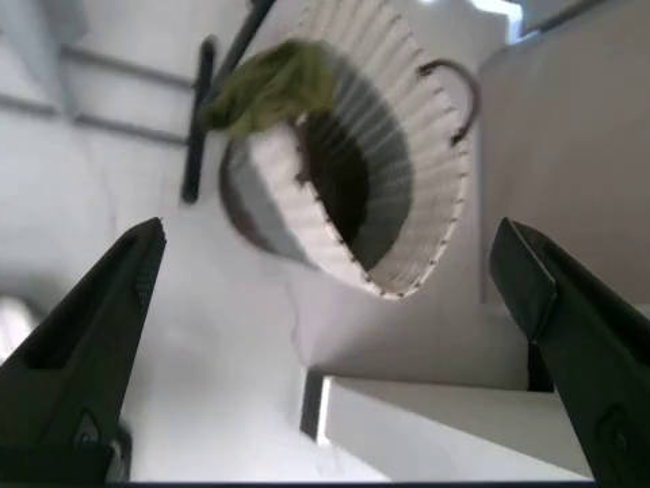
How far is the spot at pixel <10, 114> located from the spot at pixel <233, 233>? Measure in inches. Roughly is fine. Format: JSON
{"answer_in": 21}

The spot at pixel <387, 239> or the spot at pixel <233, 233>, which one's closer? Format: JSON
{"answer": "spot at pixel <387, 239>"}

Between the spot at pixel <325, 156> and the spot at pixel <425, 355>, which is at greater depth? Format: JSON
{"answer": "spot at pixel <425, 355>"}

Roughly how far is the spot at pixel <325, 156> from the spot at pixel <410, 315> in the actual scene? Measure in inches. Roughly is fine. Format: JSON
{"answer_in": 21}

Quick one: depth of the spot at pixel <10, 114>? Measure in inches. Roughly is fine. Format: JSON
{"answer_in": 34}

